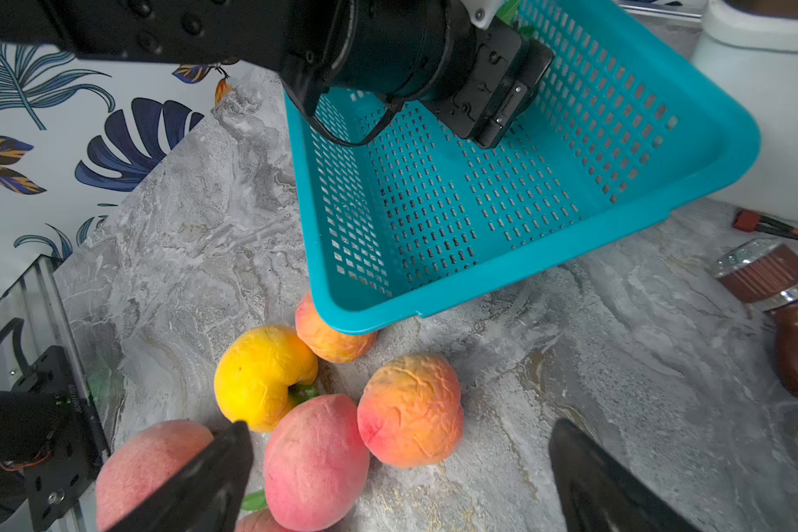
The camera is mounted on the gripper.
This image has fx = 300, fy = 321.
Find: distance between gripper tips and the teal basket seen at 433,219. Answer in millimeters. 237 millimeters.
Tell me whether the brown plastic tap seen at 761,269 sits left of the fingers. No.
How far is the brown plastic tap seen at 761,269 in front of your fingers, counting only the gripper's forward direction (millimeters)? 108 millimeters.
